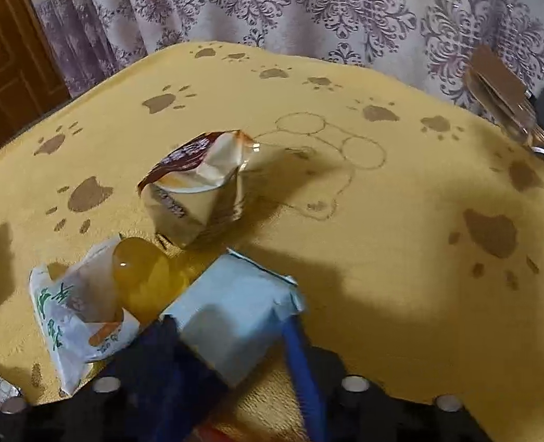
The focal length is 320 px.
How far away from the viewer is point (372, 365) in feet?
0.424

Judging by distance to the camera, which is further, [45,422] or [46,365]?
[46,365]

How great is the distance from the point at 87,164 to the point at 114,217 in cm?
8.8

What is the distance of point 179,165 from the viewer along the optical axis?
6.45 inches

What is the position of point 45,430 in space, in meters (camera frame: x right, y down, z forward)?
(-0.055, 0.052, 0.051)

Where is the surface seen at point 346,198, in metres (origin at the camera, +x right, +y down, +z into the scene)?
(0.047, -0.014, 0.197)

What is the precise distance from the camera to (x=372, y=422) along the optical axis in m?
0.062

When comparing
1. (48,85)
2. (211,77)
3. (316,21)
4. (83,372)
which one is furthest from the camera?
(48,85)

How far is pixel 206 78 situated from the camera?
13.24 inches

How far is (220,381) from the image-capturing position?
10.4cm

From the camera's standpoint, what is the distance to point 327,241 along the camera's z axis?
176mm

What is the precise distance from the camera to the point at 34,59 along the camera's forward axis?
1.059 meters

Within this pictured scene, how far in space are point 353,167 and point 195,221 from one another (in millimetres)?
119

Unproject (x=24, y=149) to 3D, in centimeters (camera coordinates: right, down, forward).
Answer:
(-29.4, -9.5, 29.7)

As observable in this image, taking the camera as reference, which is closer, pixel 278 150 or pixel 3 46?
pixel 278 150

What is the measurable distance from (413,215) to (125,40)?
99.3cm

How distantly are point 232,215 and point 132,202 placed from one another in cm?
8.9

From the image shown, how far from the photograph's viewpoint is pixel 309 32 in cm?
43.8

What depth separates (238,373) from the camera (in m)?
0.109

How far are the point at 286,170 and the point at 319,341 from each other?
0.392 ft

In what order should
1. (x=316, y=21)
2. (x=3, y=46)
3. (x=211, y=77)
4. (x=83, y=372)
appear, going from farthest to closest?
(x=3, y=46) > (x=316, y=21) > (x=211, y=77) > (x=83, y=372)

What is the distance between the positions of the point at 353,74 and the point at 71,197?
296mm

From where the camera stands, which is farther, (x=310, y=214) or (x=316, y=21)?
(x=316, y=21)
